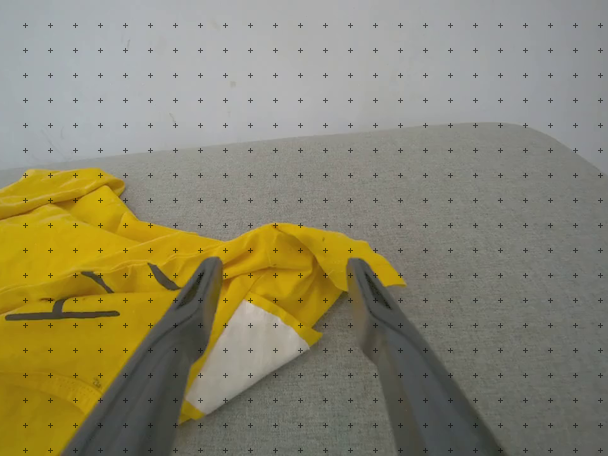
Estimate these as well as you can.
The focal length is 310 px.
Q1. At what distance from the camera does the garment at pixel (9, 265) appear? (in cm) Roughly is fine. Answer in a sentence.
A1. The garment at pixel (9, 265) lies at roughly 20 cm from the camera.

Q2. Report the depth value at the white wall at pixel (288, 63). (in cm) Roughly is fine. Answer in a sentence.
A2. The white wall at pixel (288, 63) sits 49 cm from the camera.

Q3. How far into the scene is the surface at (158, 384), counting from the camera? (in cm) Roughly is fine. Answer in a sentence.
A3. The camera is separated from the surface at (158, 384) by 6 cm.

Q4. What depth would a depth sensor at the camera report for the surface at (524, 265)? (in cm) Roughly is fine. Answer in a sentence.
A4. The camera is separated from the surface at (524, 265) by 23 cm.

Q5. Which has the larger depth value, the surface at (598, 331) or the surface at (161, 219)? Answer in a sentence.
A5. Comparing the surface at (161, 219) and the surface at (598, 331), the more distant object is the surface at (161, 219).

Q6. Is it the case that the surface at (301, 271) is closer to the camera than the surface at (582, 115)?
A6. yes

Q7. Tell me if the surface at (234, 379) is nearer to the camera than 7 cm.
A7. no

